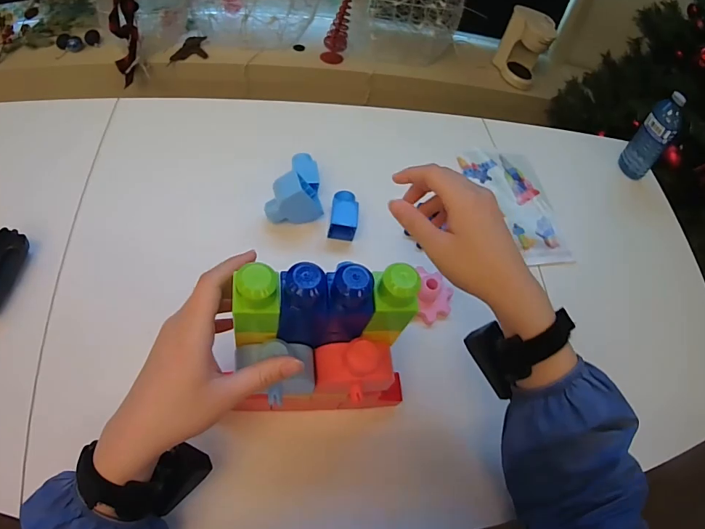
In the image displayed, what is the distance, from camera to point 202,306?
28.0cm

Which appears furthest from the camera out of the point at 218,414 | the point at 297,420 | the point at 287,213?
the point at 287,213

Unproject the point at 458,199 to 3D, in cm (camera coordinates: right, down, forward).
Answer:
(8.2, -4.9, 33.8)

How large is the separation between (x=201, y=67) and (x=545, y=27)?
3.751 ft

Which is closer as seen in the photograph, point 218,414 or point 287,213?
point 218,414

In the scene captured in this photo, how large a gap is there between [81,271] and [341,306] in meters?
0.33

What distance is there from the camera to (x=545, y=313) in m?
0.33

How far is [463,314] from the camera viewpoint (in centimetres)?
50.3

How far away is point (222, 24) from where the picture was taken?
117.4 cm

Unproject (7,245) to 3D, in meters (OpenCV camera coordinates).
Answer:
(-0.389, -0.010, 0.399)

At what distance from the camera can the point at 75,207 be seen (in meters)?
0.47

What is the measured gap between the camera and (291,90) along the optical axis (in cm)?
126.8

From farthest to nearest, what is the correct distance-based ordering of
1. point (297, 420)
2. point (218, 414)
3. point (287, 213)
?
point (287, 213) > point (297, 420) > point (218, 414)

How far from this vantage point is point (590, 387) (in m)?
0.31

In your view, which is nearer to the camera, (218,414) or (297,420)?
(218,414)

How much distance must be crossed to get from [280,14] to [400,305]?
118.4cm

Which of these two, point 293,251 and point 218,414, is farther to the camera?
point 293,251

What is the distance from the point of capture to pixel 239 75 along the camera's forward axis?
3.969 ft

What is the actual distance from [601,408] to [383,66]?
1.25 meters

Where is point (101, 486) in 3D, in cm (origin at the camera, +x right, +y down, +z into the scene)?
(-16.3, 15.7, 24.2)

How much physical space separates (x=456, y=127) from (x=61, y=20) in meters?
1.40

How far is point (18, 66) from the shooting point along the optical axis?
1.00 meters

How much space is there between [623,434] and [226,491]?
1.144 feet
